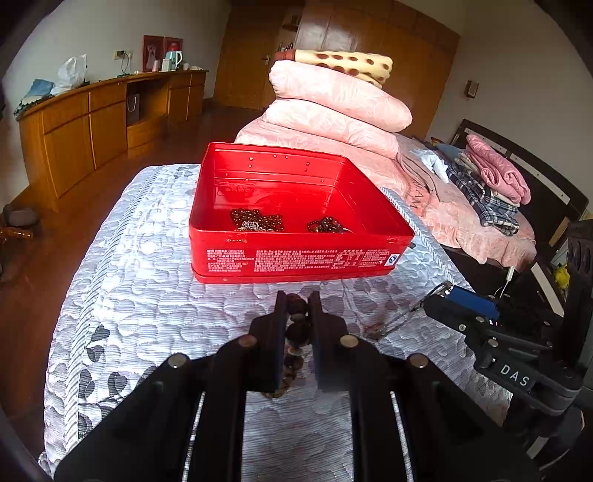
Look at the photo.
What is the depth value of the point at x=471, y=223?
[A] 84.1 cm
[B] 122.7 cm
A
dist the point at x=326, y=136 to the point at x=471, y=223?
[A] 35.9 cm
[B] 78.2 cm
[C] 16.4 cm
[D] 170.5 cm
B
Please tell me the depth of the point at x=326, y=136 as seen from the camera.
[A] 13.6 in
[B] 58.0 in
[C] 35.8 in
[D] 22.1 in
C
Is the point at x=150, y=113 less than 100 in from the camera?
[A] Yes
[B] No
A
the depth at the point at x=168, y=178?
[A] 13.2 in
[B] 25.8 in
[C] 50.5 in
A
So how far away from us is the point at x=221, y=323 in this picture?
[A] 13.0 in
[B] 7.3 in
B
